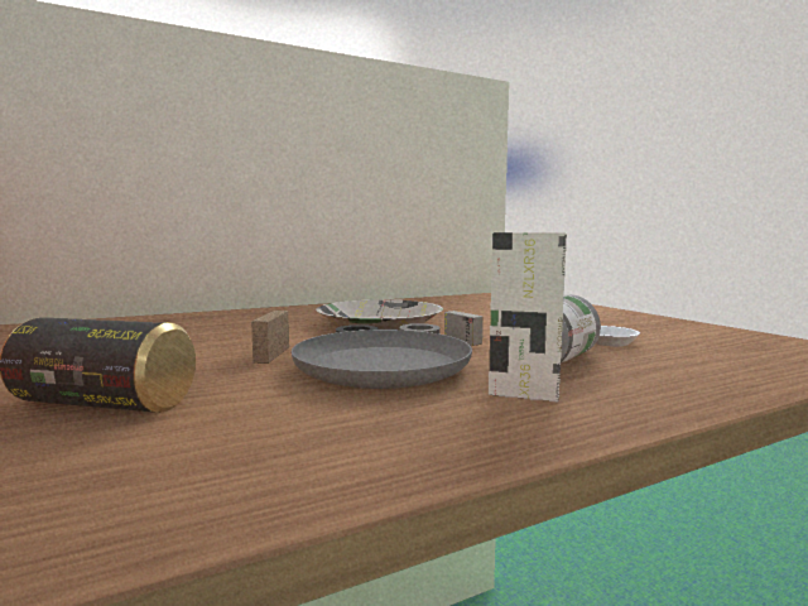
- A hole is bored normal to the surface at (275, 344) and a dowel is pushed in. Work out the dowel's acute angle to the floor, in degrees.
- about 0 deg
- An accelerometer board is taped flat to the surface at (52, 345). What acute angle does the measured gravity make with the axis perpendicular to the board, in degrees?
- about 54 deg
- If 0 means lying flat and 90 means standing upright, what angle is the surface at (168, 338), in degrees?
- about 89 deg
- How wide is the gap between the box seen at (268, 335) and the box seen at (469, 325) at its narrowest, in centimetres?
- about 19.0 centimeters
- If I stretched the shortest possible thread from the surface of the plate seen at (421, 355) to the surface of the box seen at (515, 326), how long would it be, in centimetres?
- about 2.3 centimeters
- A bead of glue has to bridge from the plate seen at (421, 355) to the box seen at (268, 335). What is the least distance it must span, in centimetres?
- about 3.2 centimeters
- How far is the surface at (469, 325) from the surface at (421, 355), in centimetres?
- about 9.6 centimeters
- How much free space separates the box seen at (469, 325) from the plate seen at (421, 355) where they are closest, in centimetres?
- about 5.9 centimeters
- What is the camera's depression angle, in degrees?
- about 8 deg
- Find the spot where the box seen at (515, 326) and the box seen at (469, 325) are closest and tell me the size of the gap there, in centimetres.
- about 11.9 centimeters
